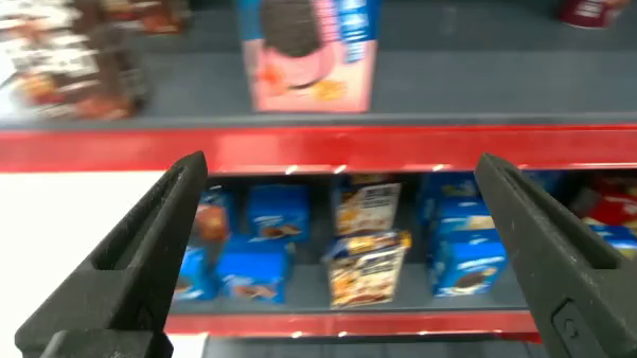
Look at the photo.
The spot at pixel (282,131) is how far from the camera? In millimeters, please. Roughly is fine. It's roughly 293 mm from the lens.
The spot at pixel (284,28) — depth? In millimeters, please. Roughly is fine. It's roughly 263 mm from the lens.
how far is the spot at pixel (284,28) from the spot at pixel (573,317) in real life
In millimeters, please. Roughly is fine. Around 251 mm, point to point.
